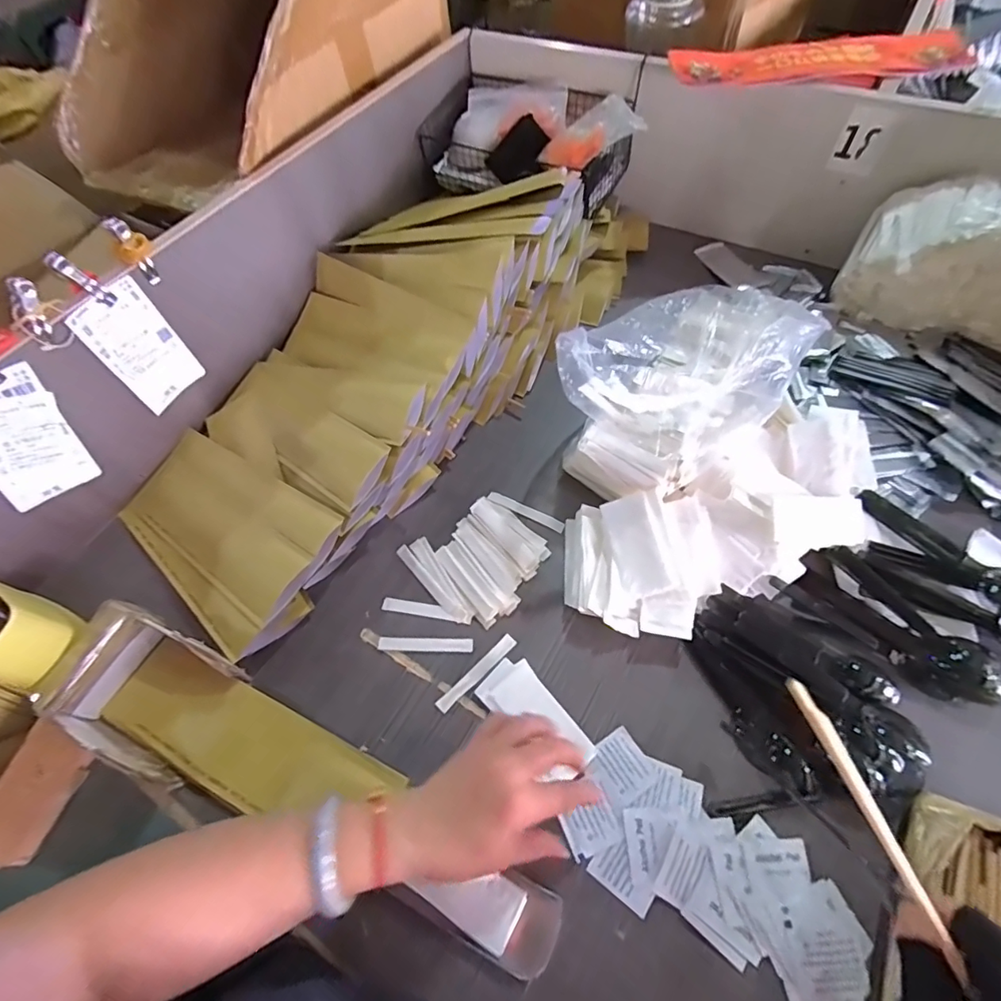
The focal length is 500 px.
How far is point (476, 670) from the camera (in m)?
0.466
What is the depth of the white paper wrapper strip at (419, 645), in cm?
48.6
